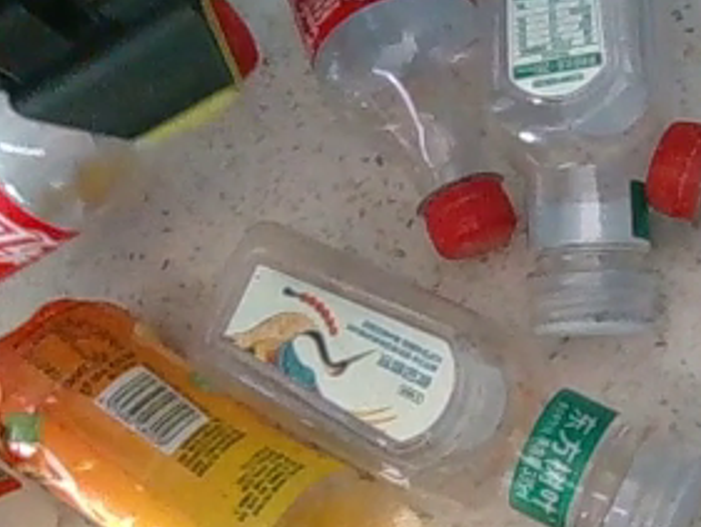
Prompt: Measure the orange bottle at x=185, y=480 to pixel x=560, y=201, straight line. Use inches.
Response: That's roughly 5.6 inches.

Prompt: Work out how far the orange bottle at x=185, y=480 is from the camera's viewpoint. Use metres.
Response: 0.307 metres or so.

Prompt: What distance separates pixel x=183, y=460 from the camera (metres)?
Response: Depth: 0.312 metres.

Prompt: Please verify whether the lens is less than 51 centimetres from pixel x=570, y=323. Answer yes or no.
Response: Yes.

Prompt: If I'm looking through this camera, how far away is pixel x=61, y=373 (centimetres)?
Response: Approximately 33.6 centimetres.

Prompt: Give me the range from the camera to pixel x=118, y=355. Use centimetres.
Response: Its depth is about 34.1 centimetres.

